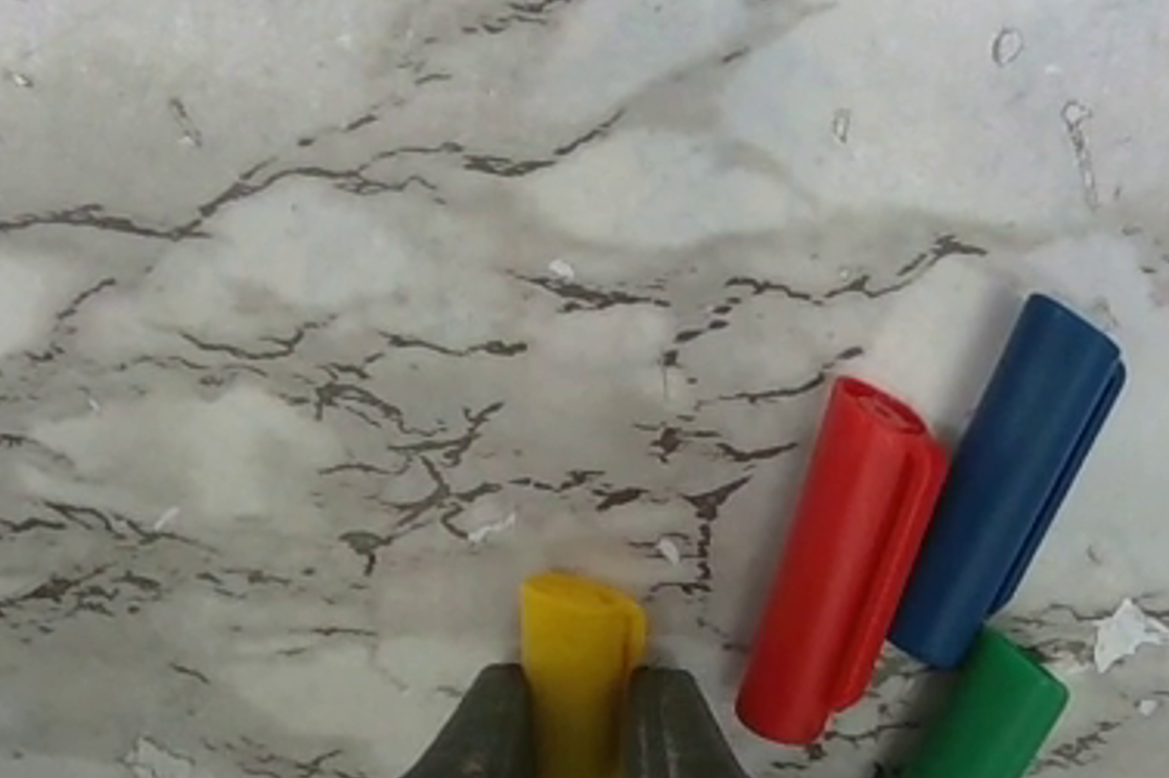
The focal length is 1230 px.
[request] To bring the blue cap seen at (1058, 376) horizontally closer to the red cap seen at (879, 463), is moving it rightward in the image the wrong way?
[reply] yes
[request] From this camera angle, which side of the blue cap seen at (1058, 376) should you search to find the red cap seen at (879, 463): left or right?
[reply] left
